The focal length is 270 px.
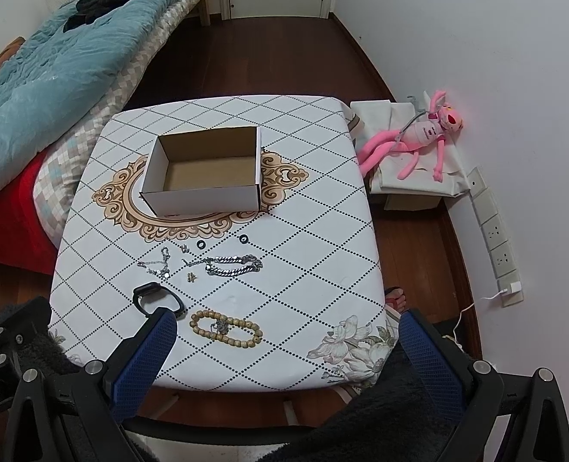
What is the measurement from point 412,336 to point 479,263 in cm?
82.0

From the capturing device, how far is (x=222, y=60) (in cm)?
136.4

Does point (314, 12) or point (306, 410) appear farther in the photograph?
point (314, 12)

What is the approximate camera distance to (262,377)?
0.306 meters

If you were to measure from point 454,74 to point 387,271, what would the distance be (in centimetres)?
73.2

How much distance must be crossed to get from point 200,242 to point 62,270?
0.908ft

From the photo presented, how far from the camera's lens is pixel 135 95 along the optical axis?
1.203 meters

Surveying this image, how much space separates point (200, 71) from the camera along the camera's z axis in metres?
1.303

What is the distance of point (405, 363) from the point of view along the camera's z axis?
1.032 feet

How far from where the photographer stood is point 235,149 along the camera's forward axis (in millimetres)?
437

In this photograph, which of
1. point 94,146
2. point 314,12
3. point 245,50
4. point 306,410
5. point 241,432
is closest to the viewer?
point 241,432

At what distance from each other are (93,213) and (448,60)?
43.71 inches

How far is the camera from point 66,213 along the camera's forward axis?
41.8 cm

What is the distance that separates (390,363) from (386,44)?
141.8 centimetres

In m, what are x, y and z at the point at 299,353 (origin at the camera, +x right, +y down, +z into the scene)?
(0.019, 0.160, 0.322)

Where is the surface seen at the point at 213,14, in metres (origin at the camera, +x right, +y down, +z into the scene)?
(-0.608, -1.838, 1.637)

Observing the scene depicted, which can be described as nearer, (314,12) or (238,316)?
(238,316)

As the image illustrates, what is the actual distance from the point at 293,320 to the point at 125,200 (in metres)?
0.351

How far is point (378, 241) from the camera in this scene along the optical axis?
0.873 meters

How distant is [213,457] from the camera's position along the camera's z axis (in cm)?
26.1

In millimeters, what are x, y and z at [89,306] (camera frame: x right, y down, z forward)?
(-310, 118, 328)

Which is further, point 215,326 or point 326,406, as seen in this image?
point 326,406

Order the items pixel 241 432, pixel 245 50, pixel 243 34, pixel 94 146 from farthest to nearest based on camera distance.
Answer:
pixel 243 34 > pixel 245 50 > pixel 94 146 > pixel 241 432
